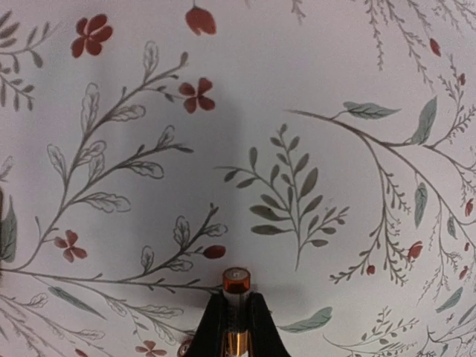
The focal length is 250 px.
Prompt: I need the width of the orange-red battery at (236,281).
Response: I'd estimate 0.010 m.

